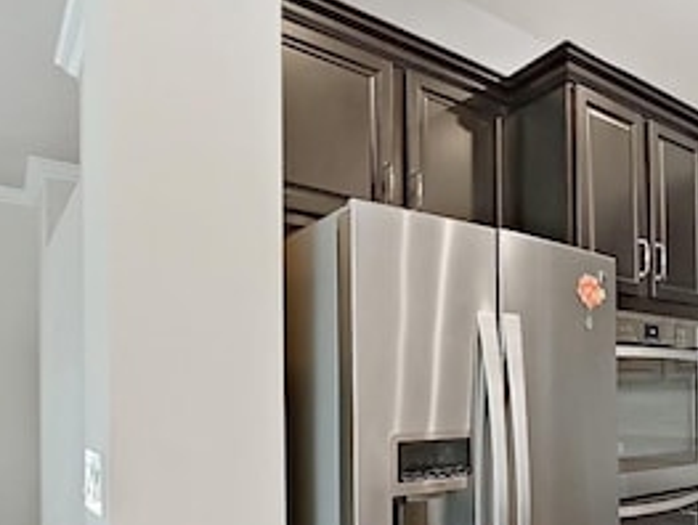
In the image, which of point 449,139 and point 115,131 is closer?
point 115,131

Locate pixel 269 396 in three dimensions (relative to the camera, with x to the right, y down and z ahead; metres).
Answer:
(-0.16, 0.31, 1.57)

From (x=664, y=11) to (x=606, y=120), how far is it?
871mm

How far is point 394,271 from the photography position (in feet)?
5.21

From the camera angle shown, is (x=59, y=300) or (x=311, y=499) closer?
(x=311, y=499)

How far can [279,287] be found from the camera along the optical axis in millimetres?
1627

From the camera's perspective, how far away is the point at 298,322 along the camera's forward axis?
1763mm

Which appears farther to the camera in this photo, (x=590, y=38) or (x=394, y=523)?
(x=590, y=38)

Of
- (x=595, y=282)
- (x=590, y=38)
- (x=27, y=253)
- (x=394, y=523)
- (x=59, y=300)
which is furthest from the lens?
(x=27, y=253)

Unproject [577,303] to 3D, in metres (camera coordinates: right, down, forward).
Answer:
(0.67, 0.12, 1.89)

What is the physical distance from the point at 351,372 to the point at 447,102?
1323 millimetres

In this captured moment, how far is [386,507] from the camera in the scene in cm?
148

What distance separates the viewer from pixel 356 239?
157 centimetres

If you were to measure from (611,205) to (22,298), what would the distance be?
493 centimetres

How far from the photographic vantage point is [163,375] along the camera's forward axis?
1.48 meters

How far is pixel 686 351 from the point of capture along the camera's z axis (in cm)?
253

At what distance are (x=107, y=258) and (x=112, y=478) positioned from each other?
0.42m

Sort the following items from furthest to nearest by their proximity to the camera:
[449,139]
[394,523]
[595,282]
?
[449,139] → [595,282] → [394,523]

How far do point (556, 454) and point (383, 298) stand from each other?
0.69m

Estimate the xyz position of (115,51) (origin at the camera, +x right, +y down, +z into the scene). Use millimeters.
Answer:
(-411, -381, 1583)

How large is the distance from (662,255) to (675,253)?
107mm

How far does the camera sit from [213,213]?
5.22 ft

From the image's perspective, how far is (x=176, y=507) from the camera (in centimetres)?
143
